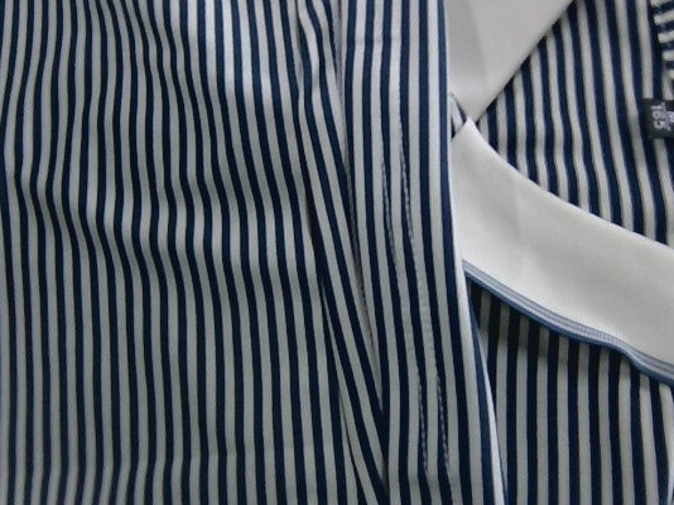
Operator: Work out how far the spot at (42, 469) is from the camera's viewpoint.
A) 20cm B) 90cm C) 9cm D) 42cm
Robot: A
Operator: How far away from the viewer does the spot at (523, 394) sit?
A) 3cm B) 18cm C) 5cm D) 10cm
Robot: B
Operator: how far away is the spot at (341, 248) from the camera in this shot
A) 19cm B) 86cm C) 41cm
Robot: A
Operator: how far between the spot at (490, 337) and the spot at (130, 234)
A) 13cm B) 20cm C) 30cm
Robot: A
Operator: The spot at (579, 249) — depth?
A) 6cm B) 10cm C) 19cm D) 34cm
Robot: C
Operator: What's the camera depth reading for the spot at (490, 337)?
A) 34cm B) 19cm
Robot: B
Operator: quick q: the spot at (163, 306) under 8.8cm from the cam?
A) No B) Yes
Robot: A
